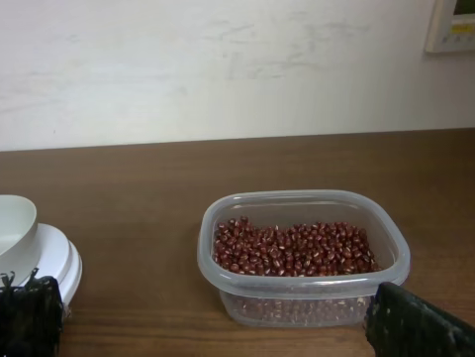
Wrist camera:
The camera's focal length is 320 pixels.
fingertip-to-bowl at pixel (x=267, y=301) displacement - 4cm to the right, 11cm down, 11cm forward
